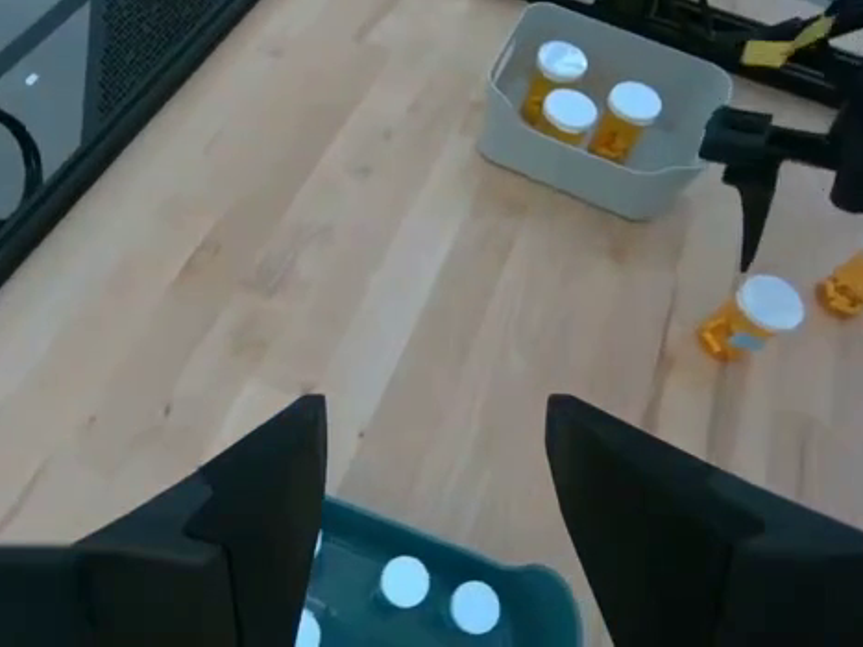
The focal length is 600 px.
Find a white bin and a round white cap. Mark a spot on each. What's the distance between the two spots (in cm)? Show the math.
White bin: pixel (632, 187), depth ≈ 50.3 cm
Round white cap: pixel (769, 298), depth ≈ 43.1 cm
Offset in the image plane ≈ 11.9 cm
Depth offset = 50.3 - 43.1 = 7.2 cm
Distance = √(offset in the image plane² + depth offset²) = √(11.9² + 7.2²) = 13.9 cm
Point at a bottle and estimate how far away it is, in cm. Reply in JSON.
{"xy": [559, 71], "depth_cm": 52.2}
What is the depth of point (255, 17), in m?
0.621
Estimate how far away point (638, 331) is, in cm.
48.6
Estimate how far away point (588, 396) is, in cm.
45.5
